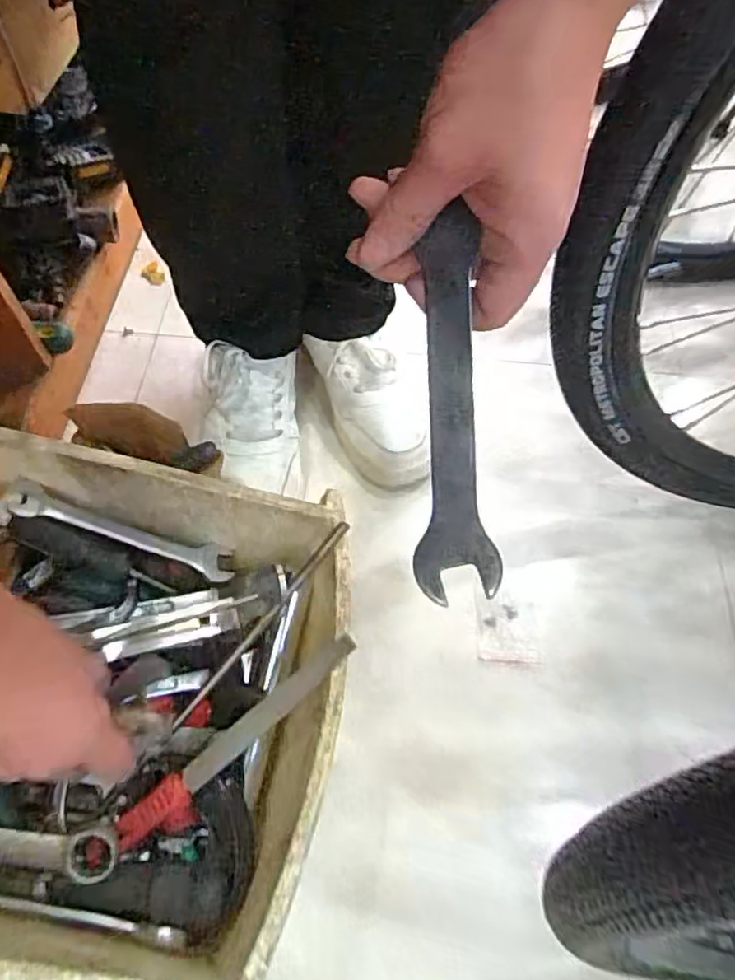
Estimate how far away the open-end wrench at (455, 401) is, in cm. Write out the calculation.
Opposite edges: (445, 207), (445, 606)
Real span parallel to the image plane ≈ 18.1 cm
Apparent span = 606 - 207 = 399 px
Focal length ≈ 640 px
Distance from the camera = focal length * real span / apparent span = 640 * 18.1 / 399 = 29.0 cm
